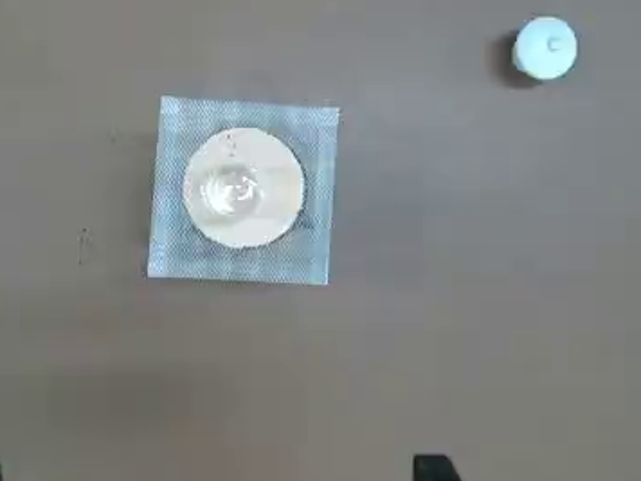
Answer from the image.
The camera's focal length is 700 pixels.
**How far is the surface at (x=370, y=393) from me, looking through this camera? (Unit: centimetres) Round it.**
63 centimetres

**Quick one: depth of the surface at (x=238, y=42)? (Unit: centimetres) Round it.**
60 centimetres

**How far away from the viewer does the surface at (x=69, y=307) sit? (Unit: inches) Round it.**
23 inches

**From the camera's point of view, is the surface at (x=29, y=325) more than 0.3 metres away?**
Yes

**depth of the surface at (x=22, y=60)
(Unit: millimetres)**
580 millimetres

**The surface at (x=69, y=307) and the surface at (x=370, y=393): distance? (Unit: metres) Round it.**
0.28 metres

